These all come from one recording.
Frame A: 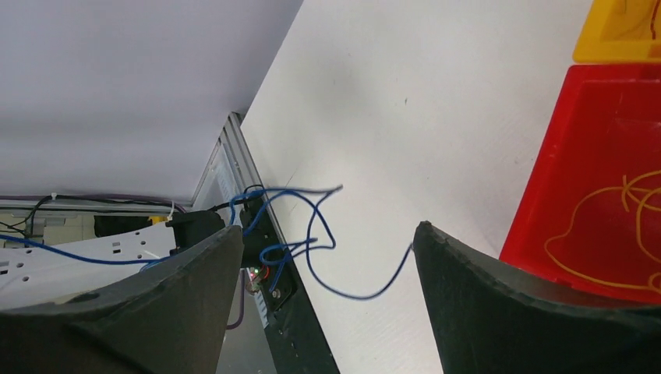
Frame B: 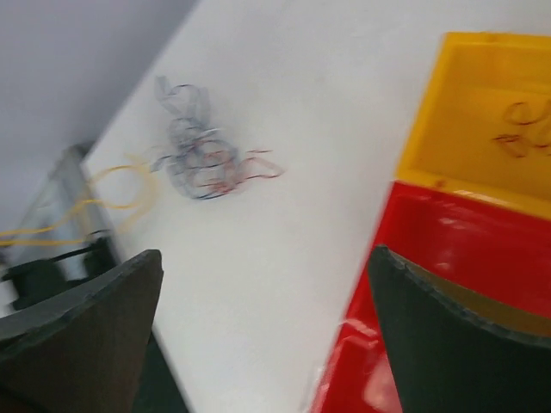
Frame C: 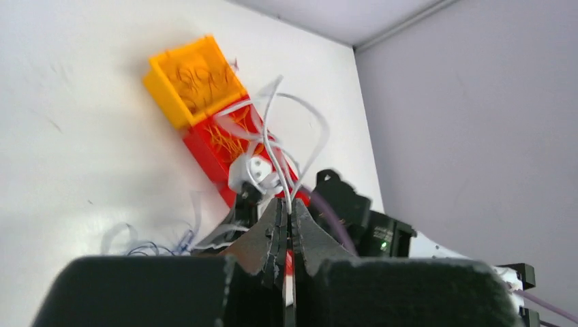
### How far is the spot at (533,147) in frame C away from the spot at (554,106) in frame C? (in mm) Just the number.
99

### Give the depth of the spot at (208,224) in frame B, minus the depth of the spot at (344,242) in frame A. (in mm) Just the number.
73

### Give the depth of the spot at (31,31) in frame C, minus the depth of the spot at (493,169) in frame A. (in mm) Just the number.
141

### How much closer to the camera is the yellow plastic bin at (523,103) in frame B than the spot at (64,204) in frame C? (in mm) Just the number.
99

